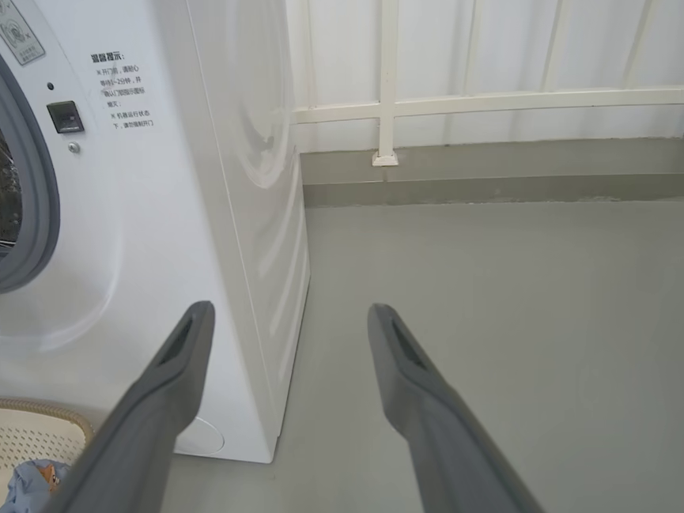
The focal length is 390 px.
Depth estimate for the spot at pixel (218,126), please. -> 29.1 centimetres.
please estimate depth for the spot at pixel (655,507) -> 46.4 centimetres.
Let me check the distance from the spot at pixel (421,136) to the spot at pixel (528,113). -> 28.7 centimetres.
How far would I have to move to get from the spot at pixel (556,333) to the spot at pixel (668,294) in a straight line? -> 24.1 centimetres.
